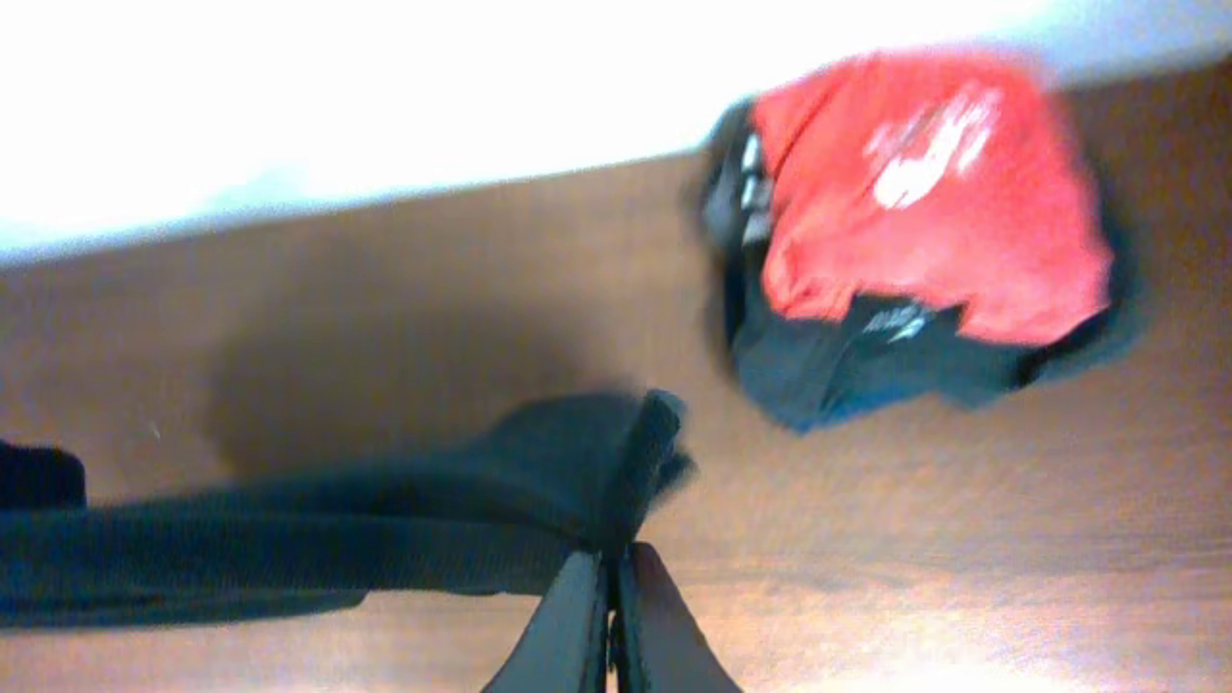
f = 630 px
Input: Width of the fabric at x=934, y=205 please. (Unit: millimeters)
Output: 221 mm
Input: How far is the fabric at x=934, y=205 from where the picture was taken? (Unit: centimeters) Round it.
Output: It's roughly 42 cm from the lens.
